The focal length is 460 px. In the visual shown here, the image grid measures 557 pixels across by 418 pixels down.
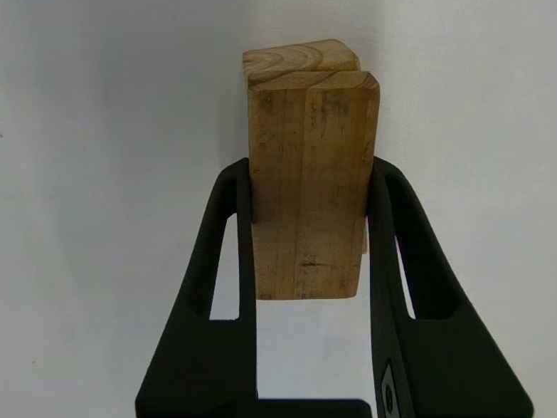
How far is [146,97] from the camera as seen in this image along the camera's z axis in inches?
5.16

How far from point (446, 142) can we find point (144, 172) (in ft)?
0.314

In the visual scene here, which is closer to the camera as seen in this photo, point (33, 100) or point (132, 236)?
point (33, 100)

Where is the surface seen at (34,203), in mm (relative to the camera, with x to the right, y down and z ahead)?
(-78, -2, 142)

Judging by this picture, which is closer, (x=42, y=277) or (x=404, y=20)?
(x=404, y=20)

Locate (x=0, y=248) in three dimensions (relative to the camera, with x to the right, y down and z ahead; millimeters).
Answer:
(-93, 13, 149)

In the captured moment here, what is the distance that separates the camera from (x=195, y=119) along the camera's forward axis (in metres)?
0.136

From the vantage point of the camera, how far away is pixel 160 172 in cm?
14.3

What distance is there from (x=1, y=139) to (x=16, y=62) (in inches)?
0.95

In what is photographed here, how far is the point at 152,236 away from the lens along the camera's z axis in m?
0.155

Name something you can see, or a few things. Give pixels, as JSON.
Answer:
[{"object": "arch", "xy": [299, 54]}, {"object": "slab", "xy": [311, 184]}]

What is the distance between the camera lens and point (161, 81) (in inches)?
5.09

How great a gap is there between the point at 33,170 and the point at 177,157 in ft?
0.145

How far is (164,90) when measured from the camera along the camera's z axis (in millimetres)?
131

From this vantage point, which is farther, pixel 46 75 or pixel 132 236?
pixel 132 236

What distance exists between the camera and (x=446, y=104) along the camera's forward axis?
0.461 feet

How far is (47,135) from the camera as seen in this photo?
0.436 feet

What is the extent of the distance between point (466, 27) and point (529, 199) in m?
0.067
